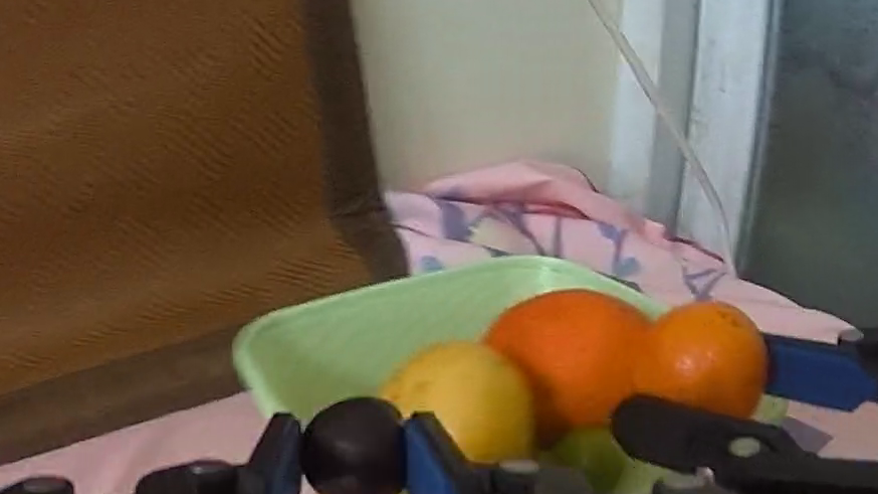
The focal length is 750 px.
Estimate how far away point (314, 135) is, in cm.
43.1
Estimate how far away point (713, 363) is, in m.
0.173
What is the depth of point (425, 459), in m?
0.128
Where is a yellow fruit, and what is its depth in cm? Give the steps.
Position in the image: (465, 384)
Edges: (409, 359), (533, 436)
Span in pixels = sqrt((533 - 409)^2 + (436 - 359)^2) = 146 px
True span: about 5.1 cm
Depth = focal length * true span / span in pixels = 750 * 5.1 / 146 = 26.2 cm
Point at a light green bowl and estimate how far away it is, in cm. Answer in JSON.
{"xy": [320, 353], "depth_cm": 33.0}
